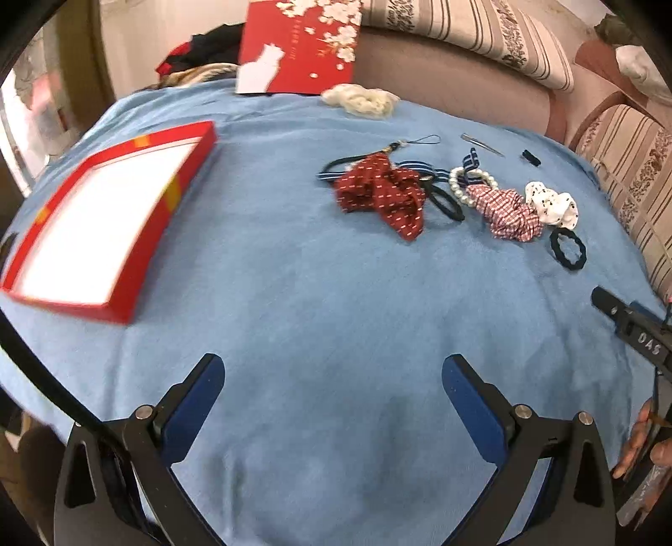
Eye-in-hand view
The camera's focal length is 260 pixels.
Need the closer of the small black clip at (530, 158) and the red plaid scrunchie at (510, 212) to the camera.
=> The red plaid scrunchie.
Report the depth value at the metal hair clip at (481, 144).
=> 35 cm.
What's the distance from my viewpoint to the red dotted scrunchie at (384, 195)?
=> 19 cm.
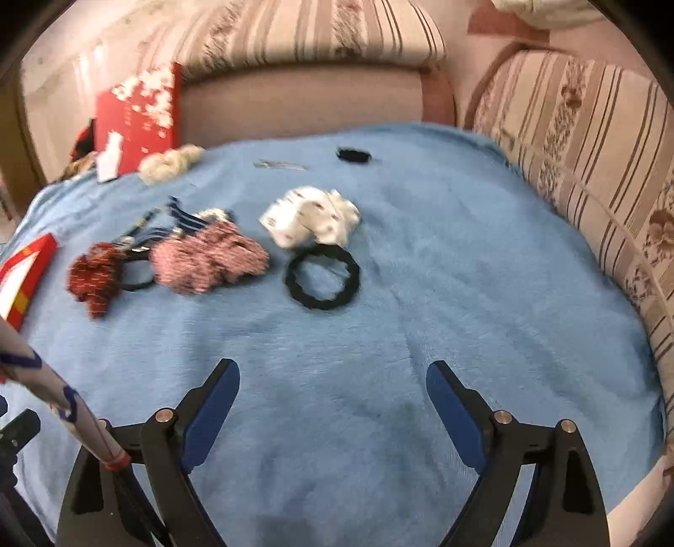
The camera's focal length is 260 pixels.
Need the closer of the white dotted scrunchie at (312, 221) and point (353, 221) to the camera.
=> The white dotted scrunchie at (312, 221).
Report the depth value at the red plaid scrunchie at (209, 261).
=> 19 cm.
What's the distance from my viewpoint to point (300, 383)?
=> 15 cm.
